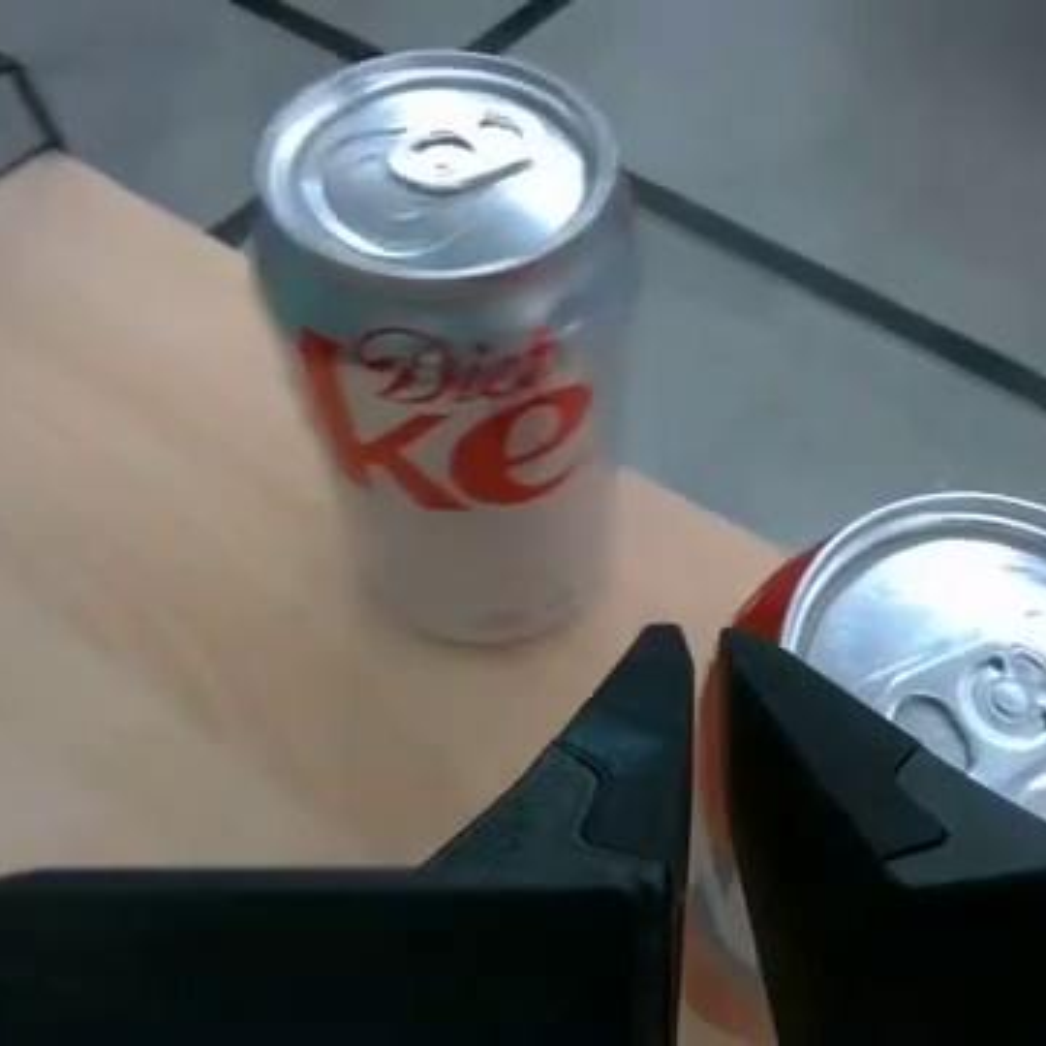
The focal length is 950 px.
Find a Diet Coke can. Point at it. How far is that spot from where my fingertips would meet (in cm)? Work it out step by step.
Where the fingertips would meet: at (731, 680), depth ≈ 10.9 cm
Diet Coke can: at (454, 332), depth ≈ 14.1 cm
Forward = object depth - fingertip depth = 14.1 - 10.9 = 3.2 cm
Right of the fingertips ≈ -3.8 cm
Down from the fingertips ≈ -4.6 cm
Distance = sqrt(forward^2 + right^2 + down^2) = sqrt(3.2^2 + (-3.8)^2 + (-4.6)^2) = 6.8 cm
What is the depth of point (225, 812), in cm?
21.3
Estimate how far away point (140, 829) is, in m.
0.210
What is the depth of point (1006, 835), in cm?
6.1
